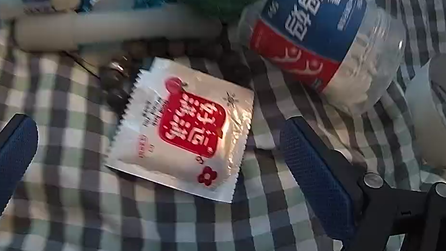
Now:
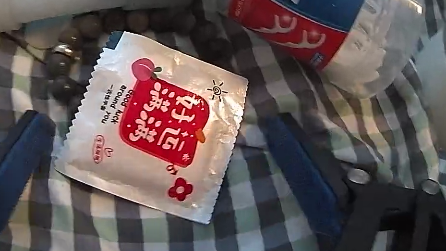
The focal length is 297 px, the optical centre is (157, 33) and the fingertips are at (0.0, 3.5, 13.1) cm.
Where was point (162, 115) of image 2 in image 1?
[190, 118]
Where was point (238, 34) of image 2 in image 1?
[256, 61]
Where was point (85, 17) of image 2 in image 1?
[134, 42]
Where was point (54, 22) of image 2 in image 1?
[107, 45]
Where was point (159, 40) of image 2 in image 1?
[191, 64]
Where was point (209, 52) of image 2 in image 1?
[233, 75]
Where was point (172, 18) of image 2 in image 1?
[204, 47]
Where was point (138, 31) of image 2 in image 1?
[173, 57]
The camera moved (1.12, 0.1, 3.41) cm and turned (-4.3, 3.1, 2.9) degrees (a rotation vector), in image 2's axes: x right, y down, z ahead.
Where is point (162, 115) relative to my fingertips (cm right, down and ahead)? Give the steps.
Match in image 1: (190, 118)
Lens distortion: too large to triangulate
Depth by eye: about 10.7 cm
Right of the camera = (x - centre x) * depth / focal length = (162 - 157) * 10.7 / 297 = 0.2 cm
Down from the camera = (y - centre y) * depth / focal length = (115 - 33) * 10.7 / 297 = 3.0 cm
Offset = (right, down, depth) - fingertips = (0.2, 3.0, 10.7) - (0.0, 3.5, 13.1) = (0.2, -0.5, -2.4) cm
Would closing now pinch that exact spot? maybe
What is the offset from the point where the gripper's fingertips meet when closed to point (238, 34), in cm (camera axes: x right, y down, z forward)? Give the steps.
Match in image 1: (256, 61)
Lens distortion: small
With the camera's turn undone = (256, 61) rotated by (4.3, -3.1, -2.9) degrees = (239, 34)
Shift in x = 239 - 238 = 1 px, too small to triangulate
Depth by eye: about 14.1 cm
Right of the camera = (x - centre x) * depth / focal length = (238 - 157) * 14.1 / 297 = 3.8 cm
Down from the camera = (y - centre y) * depth / focal length = (34 - 33) * 14.1 / 297 = 0.0 cm
Offset = (right, down, depth) - fingertips = (3.8, 0.0, 14.1) - (0.0, 3.5, 13.1) = (3.8, -3.5, 1.0) cm
Would closing now pinch that exact spot? no
